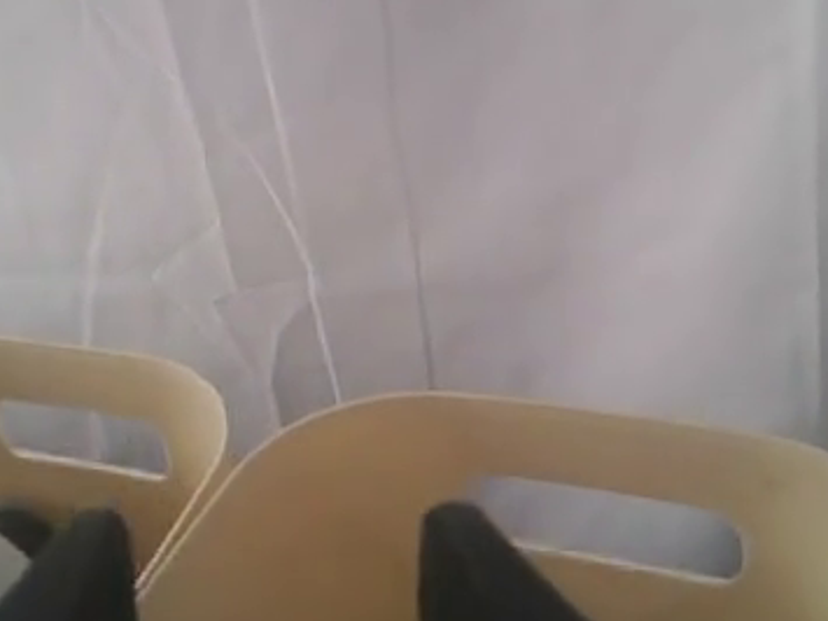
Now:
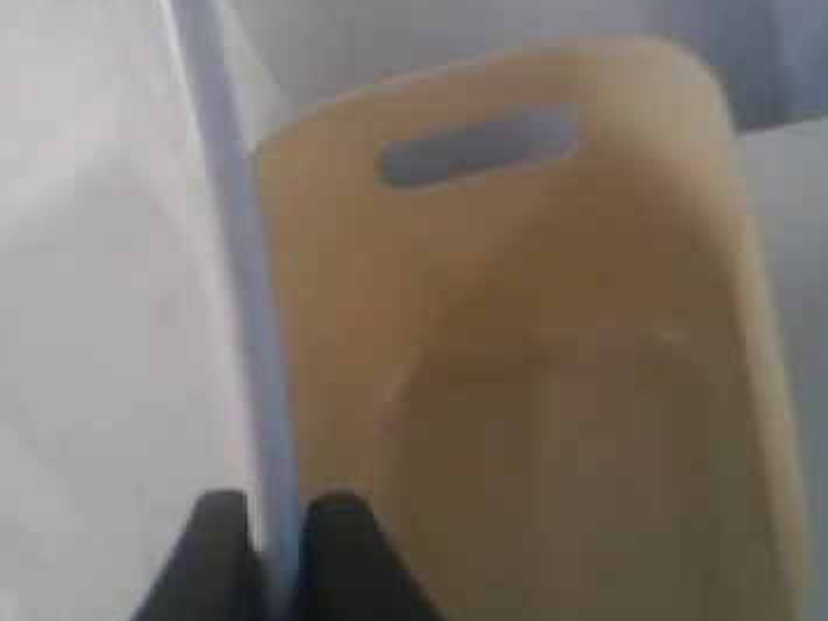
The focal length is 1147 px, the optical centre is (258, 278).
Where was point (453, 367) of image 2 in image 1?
out of view
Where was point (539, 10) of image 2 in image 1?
out of view
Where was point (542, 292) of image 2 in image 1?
out of view
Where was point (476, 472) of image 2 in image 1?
out of view
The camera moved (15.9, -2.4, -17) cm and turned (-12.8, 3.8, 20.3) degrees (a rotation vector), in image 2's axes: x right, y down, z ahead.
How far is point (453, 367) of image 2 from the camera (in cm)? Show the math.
In image 1: out of view, so can't triangulate
Depth ≈ 51.2 cm
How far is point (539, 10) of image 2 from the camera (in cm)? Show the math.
In image 1: out of view, so can't triangulate
Depth ≈ 55.5 cm
